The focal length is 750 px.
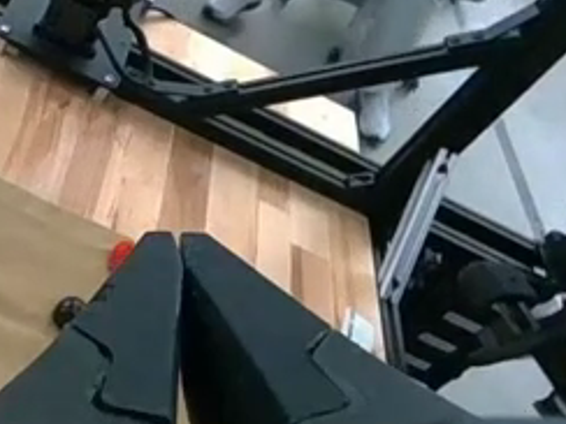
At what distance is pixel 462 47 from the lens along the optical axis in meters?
0.689

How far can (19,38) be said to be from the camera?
2.150 feet

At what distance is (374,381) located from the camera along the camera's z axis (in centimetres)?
6.9

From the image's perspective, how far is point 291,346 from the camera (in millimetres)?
74

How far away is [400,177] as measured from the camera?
785 mm

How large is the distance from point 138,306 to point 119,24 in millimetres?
673

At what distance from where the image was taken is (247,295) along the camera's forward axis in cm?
8.5

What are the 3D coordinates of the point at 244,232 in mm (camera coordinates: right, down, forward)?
(-37, 18, 696)

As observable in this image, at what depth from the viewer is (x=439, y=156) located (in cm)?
76.1

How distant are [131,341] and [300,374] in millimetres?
16

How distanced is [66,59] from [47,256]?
0.220 m

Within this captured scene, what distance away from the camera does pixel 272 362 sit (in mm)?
70

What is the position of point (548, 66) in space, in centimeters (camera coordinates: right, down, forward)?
(21.9, -12.6, 68.8)

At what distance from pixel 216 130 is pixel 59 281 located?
10.64 inches

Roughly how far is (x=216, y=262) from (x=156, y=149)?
2.032 ft

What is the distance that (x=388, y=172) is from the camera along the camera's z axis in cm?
78.7

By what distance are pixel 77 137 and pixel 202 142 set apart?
14.2 centimetres

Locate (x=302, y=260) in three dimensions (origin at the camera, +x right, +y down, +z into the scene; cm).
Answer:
(1.4, 4.3, 71.5)
